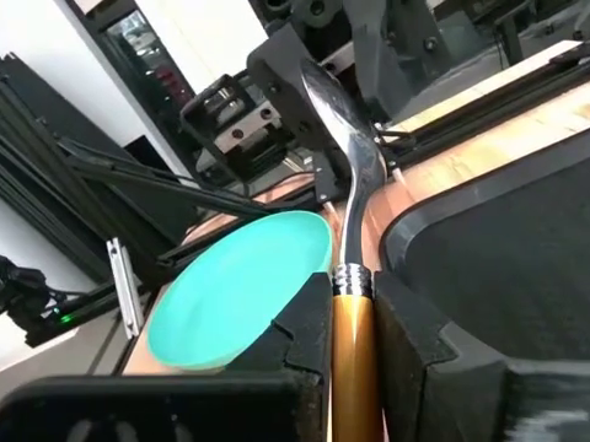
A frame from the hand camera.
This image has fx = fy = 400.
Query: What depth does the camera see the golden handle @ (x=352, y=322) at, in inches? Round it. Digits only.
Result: 4
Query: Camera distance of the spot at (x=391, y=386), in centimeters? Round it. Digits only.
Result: 7
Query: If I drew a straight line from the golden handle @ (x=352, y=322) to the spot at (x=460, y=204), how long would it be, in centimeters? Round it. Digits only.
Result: 37
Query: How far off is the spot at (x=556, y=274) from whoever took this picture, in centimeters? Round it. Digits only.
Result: 30
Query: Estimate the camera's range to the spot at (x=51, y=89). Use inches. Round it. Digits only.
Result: 116
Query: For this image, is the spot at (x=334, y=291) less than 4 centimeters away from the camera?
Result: no
